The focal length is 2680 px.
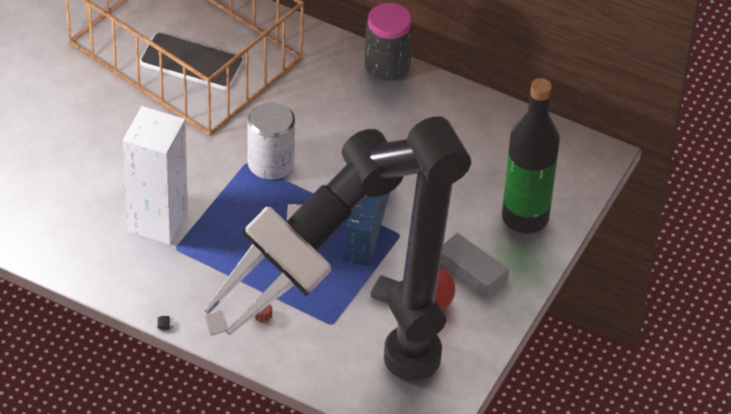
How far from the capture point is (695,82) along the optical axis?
5382 mm

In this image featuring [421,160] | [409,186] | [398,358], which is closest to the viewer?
[421,160]

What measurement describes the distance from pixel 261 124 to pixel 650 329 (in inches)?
42.97

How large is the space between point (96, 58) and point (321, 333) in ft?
2.21

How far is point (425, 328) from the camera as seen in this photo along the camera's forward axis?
394.2cm

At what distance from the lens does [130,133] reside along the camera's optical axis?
4.04 m

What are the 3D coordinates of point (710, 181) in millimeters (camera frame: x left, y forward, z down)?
(-670, 5212, -49)

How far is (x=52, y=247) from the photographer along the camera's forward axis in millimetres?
4173

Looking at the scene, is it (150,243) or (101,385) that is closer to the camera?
(150,243)

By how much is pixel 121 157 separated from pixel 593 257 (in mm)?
969

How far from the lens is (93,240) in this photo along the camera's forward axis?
164.78 inches

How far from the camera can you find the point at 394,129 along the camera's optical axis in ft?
14.29

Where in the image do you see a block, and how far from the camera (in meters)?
[473,265], 4.141 meters

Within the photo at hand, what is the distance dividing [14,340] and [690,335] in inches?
48.98

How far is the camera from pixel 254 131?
4.20 metres

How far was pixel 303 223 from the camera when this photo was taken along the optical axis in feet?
12.36

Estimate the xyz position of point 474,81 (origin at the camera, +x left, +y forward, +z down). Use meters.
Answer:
(-0.189, 4.642, -0.217)

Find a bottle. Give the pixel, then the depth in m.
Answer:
(531, 165), 4.099 m

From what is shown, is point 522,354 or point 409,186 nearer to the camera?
point 409,186
